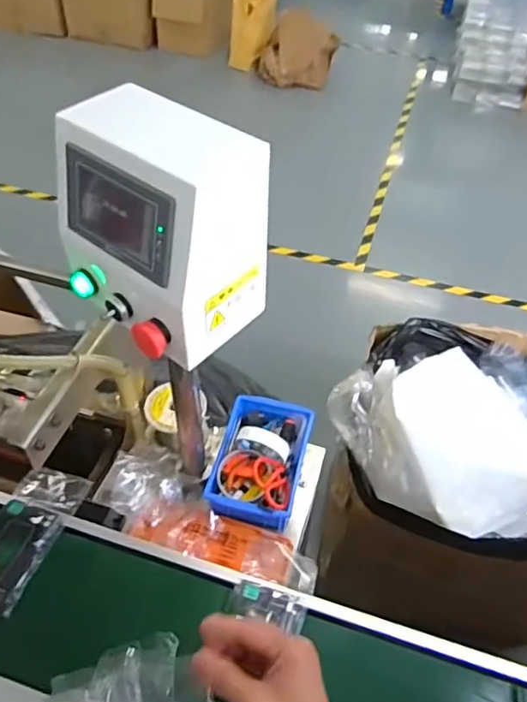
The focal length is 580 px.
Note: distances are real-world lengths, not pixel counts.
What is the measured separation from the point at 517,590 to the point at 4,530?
1086mm

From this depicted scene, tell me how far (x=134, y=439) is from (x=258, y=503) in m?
0.230

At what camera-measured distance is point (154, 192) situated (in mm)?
476

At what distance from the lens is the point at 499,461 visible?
1042mm

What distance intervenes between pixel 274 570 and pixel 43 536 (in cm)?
32.1

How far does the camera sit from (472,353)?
131.7cm

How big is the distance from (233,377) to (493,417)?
28.95 inches

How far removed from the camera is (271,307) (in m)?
2.465

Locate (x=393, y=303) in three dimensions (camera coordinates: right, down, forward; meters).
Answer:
(0.532, -0.194, 2.349)

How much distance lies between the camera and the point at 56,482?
2.714ft

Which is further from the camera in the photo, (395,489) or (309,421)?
(395,489)

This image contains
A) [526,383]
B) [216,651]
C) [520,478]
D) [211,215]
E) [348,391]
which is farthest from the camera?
[526,383]

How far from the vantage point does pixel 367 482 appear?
1088 millimetres

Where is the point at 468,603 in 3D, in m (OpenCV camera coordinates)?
(0.485, 0.598, 1.360)

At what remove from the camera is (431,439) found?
1.076m

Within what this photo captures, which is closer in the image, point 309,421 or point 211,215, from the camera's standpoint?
point 211,215

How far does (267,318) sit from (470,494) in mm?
1562

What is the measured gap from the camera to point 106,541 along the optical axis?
77.2 cm

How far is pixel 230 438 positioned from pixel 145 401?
0.149 metres

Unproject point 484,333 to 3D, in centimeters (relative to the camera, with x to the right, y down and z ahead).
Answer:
(51.5, -4.1, 133.9)

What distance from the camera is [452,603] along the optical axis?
4.511 ft

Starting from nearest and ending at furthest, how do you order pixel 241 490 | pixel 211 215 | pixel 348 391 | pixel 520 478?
1. pixel 211 215
2. pixel 241 490
3. pixel 520 478
4. pixel 348 391
